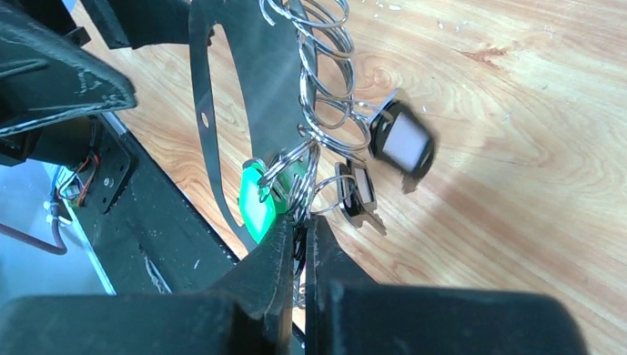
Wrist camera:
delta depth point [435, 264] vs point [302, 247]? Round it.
0.10 meters
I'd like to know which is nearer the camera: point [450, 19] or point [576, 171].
Point [576, 171]
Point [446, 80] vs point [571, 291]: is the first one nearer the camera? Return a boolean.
False
